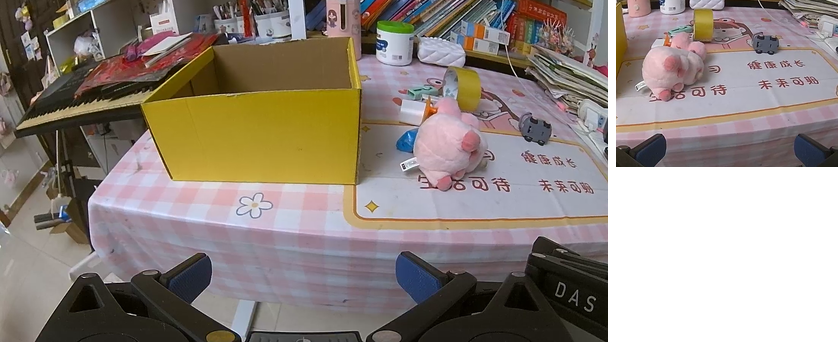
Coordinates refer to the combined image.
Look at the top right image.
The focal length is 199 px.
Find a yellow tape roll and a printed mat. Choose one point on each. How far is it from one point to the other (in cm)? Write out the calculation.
Yellow tape roll: at (704, 24), depth ≈ 42.4 cm
Printed mat: at (763, 92), depth ≈ 34.9 cm
Gap in the image plane ≈ 18.8 cm
Depth gap = 42.4 - 34.9 = 7.5 cm
Straight-line distance = √(gap in the image plane² + depth gap²) = √(18.8² + 7.5²) = 20.2 cm
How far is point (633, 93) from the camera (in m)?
0.321
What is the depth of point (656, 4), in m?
0.699
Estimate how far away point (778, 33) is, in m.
0.560
